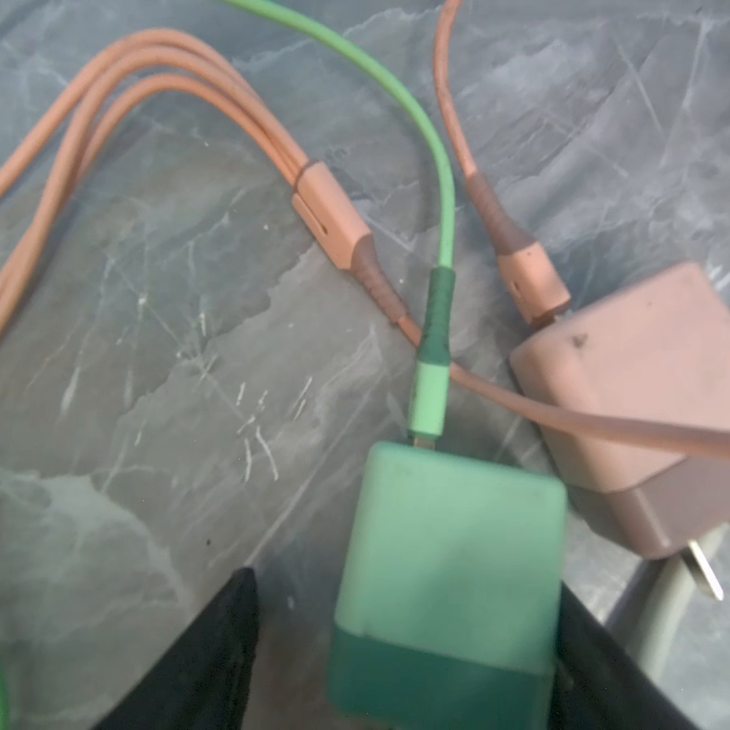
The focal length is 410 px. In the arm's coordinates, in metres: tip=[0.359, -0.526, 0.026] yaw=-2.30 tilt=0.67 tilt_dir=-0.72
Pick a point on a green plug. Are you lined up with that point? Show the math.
Green plug: at (446, 555)
Going straight down, the gripper lands at: (390, 594)
Offset right in the image ≈ 0.011 m
Offset up in the image ≈ 0.012 m
Image right, in the arm's axes = (cos(yaw), sin(yaw)) = (cos(-2.30), sin(-2.30)) = (-0.666, -0.746)
Image up, in the arm's axes = (-sin(yaw), cos(yaw)) = (0.746, -0.666)
Move = offset right × image right + offset up × image up = 0.011 × (-0.666, -0.746) + 0.012 × (0.746, -0.666) = (0.002, -0.016) m
Goal = tip + move = (0.359, -0.526) + (0.002, -0.016) = (0.361, -0.542) m
Distance to move = √(0.002² + (-0.016)²) = 0.016 m
Lined up (within 0.02 m)? 0.016 < 0.02, so yes
